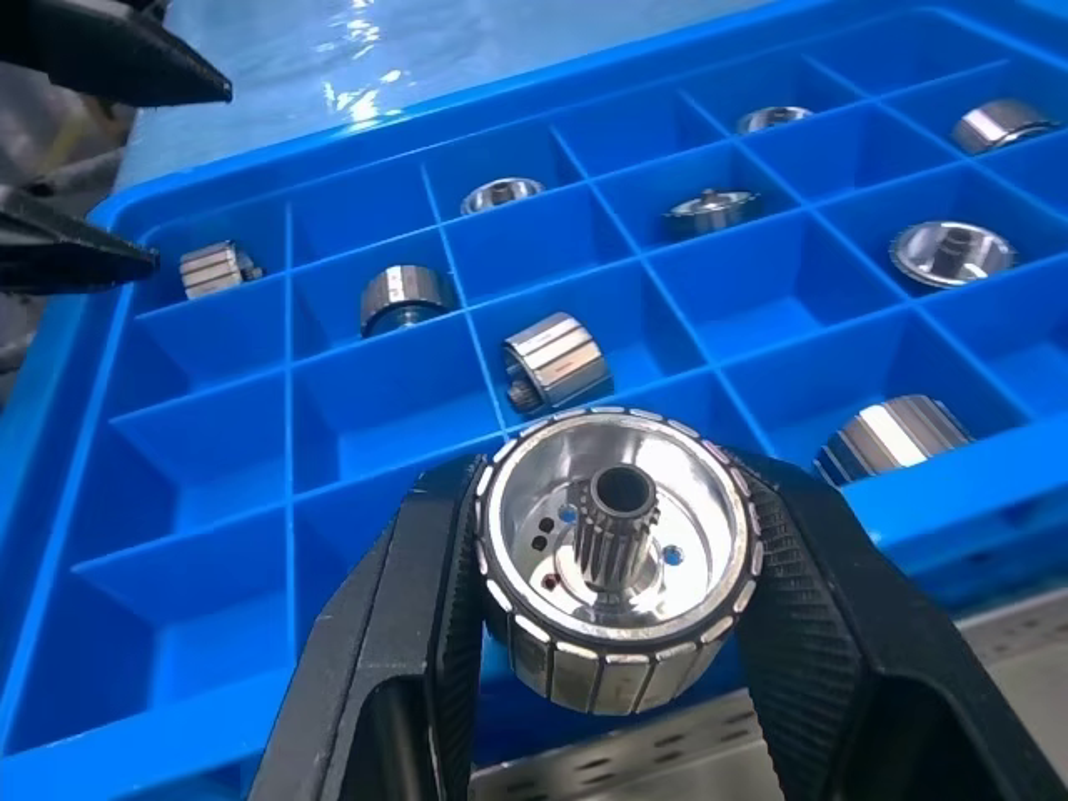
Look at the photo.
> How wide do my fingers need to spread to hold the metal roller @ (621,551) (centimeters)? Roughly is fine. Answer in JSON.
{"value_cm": 3}
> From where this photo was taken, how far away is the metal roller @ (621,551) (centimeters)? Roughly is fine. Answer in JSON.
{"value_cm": 7}
